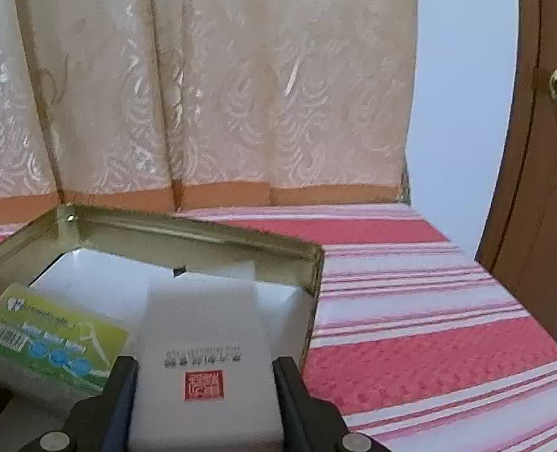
- closer one (point [392, 226], point [294, 334]): point [294, 334]
- camera range to point [399, 283] (mm): 305
- lens-to-point [290, 296] distance (mm): 247
- point [86, 166] z-depth (mm): 334
- point [143, 405] camera range (mm): 94
- depth to point [315, 440] (mm): 76
